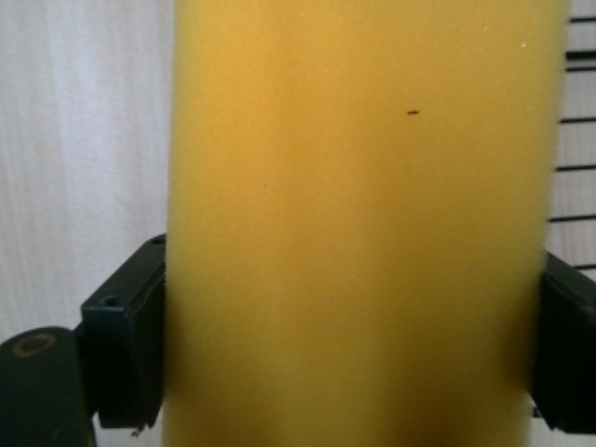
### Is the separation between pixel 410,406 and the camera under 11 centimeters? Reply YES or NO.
YES

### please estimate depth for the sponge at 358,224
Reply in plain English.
6.4 centimeters.

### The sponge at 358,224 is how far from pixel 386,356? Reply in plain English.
That's roughly 2.2 centimeters.

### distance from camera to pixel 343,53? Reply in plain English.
6.5 centimeters from the camera.

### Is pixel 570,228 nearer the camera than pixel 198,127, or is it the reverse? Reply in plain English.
The closer one is pixel 198,127.

